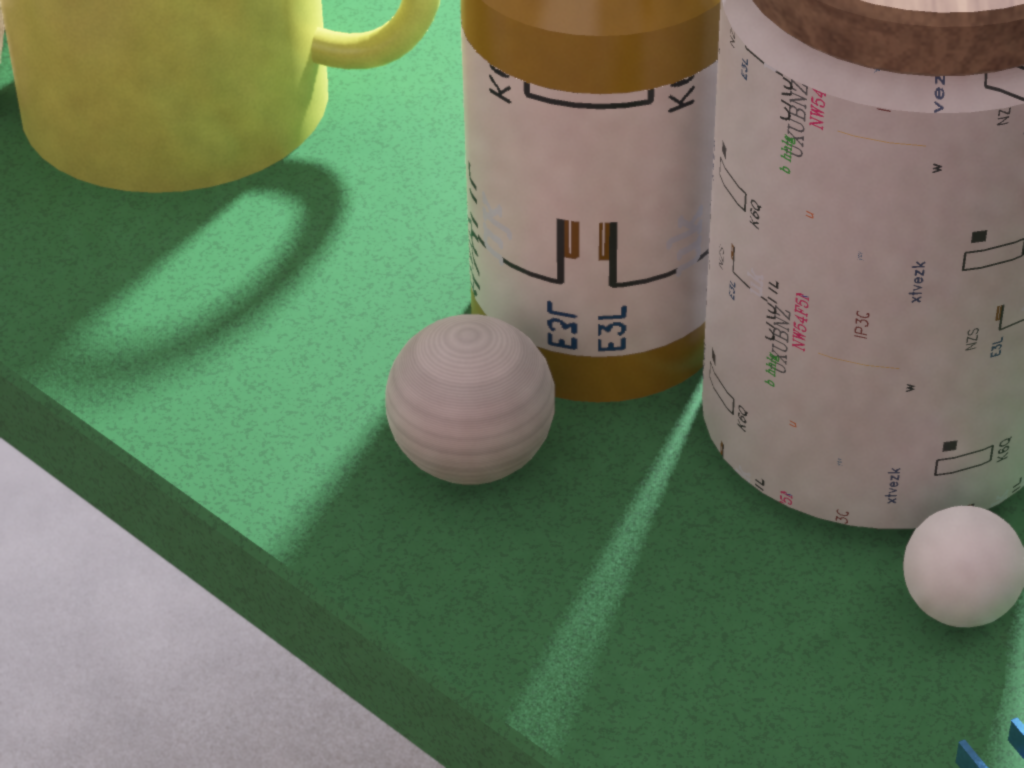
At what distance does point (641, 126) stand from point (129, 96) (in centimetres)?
16.5

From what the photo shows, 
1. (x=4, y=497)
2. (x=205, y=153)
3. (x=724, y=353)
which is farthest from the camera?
(x=4, y=497)

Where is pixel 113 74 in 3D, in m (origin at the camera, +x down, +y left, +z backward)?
(-0.081, 0.105, -0.650)

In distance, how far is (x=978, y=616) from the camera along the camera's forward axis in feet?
1.764

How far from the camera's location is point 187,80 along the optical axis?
0.652m

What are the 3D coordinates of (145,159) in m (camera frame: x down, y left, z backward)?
(-0.060, 0.099, -0.667)

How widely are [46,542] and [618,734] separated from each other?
1365 mm

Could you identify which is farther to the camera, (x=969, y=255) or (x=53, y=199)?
(x=53, y=199)

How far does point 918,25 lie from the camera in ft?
1.573

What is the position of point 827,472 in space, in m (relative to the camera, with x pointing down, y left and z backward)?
(0.020, -0.071, -0.559)

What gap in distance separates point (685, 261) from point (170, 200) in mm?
160

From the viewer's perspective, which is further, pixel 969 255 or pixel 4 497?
pixel 4 497

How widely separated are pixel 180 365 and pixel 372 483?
0.066m

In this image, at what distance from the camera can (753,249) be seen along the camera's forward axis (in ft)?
1.755

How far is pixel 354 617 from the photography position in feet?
1.826

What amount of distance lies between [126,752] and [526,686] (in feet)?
3.923

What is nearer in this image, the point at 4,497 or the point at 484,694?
the point at 484,694

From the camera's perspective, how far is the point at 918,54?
484mm

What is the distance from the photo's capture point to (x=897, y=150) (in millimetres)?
496

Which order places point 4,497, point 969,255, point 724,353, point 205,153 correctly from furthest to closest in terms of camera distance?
point 4,497
point 205,153
point 724,353
point 969,255

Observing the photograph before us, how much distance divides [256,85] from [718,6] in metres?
0.164

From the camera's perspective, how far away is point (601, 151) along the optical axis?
0.557 metres

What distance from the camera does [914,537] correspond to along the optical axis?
54.4cm
